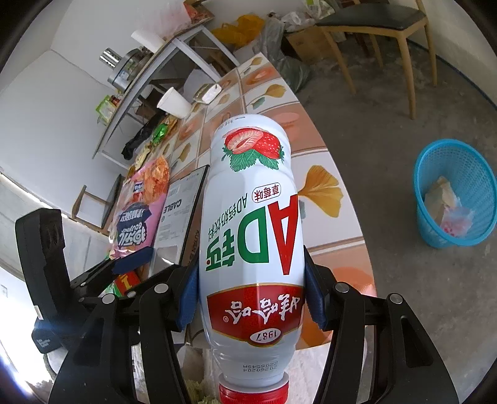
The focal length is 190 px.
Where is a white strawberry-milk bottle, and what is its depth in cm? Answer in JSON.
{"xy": [251, 232], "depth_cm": 8.7}
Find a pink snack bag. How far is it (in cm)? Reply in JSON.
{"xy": [142, 198], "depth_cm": 34.7}
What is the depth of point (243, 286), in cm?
7.9
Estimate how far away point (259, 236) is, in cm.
8.7
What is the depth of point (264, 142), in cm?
11.6
